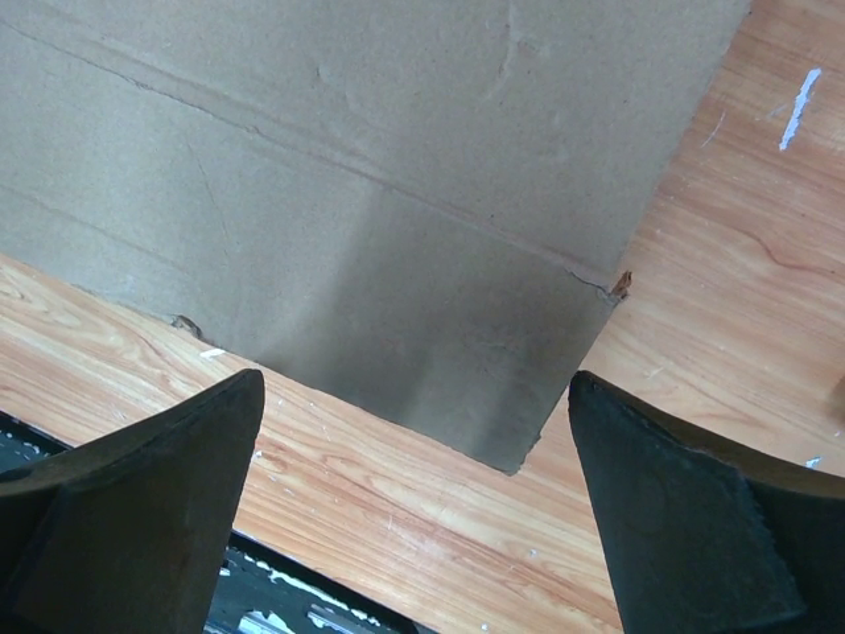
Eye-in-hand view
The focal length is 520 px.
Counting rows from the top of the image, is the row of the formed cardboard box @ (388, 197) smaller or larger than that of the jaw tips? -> Smaller.
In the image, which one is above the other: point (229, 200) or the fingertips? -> Point (229, 200).
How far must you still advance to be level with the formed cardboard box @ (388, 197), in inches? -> 0.7 inches.
